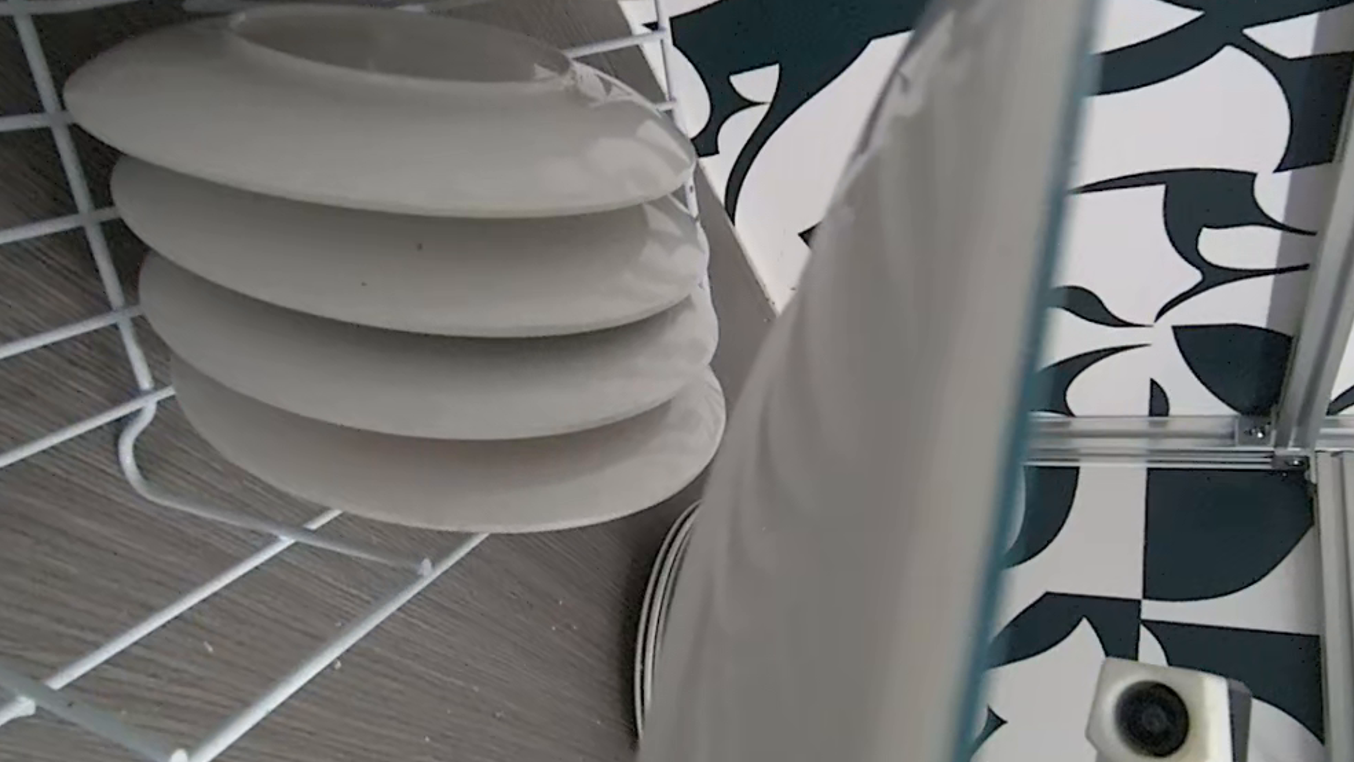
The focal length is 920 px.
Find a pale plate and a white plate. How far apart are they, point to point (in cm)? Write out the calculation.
Pale plate: pixel (339, 374), depth ≈ 23.1 cm
White plate: pixel (339, 105), depth ≈ 22.7 cm
Offset across the image ≈ 6.2 cm
Depth offset = 23.1 - 22.7 = 0.4 cm
Total distance = √(offset across the image² + depth offset²) = √(6.2² + 0.4²) = 6.2 cm
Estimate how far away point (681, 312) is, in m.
0.28
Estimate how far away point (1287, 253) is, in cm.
67.3
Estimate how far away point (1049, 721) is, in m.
0.86
